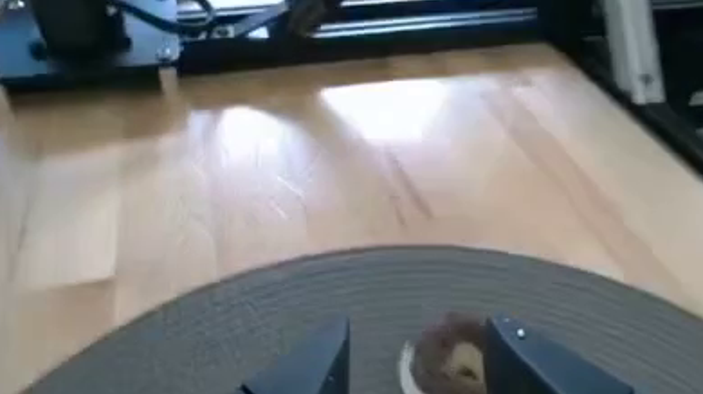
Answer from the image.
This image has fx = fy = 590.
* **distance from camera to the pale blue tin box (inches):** Not in this picture
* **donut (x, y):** x=449, y=380
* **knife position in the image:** Not found
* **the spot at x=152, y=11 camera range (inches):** 16.4
